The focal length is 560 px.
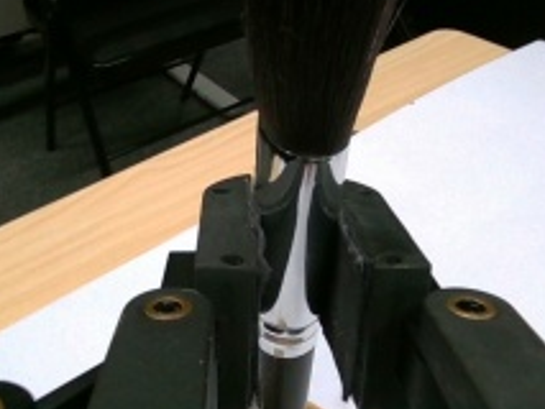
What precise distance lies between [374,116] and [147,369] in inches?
16.96

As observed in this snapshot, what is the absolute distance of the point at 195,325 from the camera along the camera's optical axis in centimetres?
7.0

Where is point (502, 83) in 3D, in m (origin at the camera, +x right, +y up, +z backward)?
(0.190, 0.100, -0.471)

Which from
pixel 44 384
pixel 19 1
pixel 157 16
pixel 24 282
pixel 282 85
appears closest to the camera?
pixel 282 85

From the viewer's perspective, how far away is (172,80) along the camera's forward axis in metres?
1.722

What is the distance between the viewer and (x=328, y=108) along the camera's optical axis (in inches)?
3.21

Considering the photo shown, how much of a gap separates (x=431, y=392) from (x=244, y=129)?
386mm

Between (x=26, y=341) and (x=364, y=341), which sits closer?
(x=364, y=341)

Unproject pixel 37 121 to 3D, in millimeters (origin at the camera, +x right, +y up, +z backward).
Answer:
(-675, 237, -1571)

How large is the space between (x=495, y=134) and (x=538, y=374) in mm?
383

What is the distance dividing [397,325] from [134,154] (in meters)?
1.410

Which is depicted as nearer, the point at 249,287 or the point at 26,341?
the point at 249,287

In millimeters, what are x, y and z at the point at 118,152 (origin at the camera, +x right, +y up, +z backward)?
(-403, 136, -1443)

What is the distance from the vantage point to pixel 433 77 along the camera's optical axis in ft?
1.706

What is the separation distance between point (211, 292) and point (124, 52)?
102.6 cm

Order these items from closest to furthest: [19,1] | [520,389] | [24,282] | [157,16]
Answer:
[520,389] < [24,282] < [157,16] < [19,1]

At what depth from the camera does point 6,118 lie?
5.194 feet

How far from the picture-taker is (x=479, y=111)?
0.436 metres

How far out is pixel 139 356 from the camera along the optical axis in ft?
0.210

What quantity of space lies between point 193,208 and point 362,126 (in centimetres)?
16.5

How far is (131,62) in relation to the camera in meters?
1.035

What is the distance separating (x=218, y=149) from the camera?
427mm

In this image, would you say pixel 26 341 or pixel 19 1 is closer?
pixel 26 341
